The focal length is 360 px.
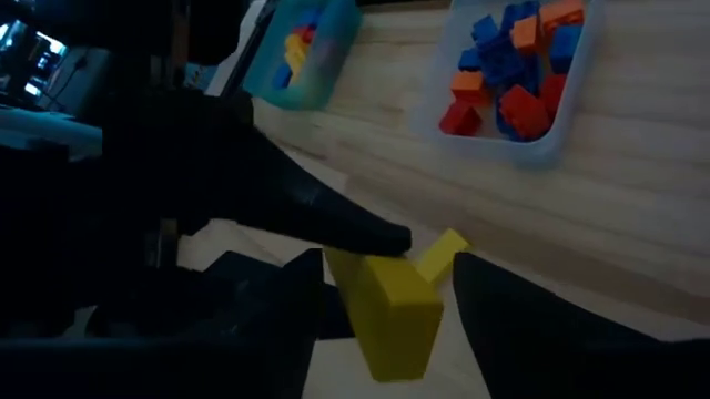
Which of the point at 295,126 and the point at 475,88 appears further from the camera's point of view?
the point at 295,126

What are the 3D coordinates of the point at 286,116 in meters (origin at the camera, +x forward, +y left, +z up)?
(0.565, 0.113, 0.133)

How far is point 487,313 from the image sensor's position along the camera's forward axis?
0.08m

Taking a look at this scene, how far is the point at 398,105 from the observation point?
1.434ft

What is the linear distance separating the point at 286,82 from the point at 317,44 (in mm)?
88

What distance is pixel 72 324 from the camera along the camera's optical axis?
108mm

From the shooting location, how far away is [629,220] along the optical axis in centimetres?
26.7

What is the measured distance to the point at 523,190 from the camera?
31.9cm

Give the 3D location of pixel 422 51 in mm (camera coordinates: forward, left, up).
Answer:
(444, -78, 185)

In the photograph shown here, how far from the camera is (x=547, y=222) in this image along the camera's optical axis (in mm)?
299

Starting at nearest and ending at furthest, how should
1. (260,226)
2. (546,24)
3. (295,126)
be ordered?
(260,226) < (546,24) < (295,126)

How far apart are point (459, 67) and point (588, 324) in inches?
13.51

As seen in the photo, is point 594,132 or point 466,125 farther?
point 466,125

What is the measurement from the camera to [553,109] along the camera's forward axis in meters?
0.29

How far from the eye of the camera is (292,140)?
53.7 cm

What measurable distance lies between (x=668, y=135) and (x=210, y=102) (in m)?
0.32

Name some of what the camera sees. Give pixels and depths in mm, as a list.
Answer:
- long yellow block (387, 308): 92 mm

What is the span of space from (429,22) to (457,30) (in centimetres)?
9.4
